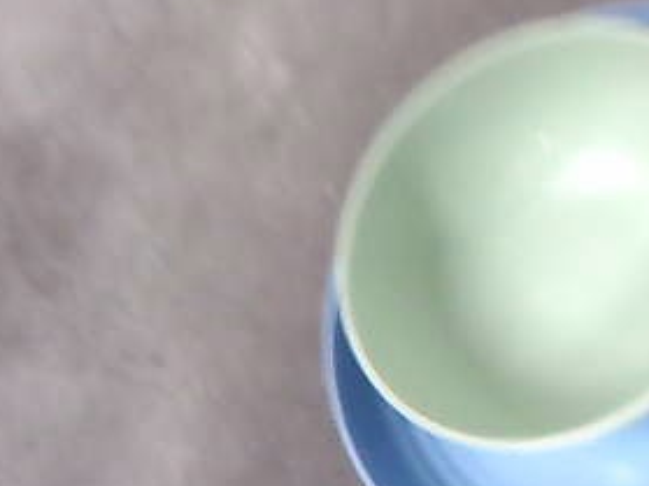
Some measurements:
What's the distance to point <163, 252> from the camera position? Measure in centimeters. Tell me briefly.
It's roughly 47.0 cm from the lens.
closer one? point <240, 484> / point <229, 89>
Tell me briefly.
Closer: point <240, 484>
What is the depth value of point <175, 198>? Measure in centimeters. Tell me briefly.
Close to 47.8 cm.
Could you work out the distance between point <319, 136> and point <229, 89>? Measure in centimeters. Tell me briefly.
Close to 6.1 cm.
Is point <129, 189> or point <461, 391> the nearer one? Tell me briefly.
Point <461, 391> is nearer.
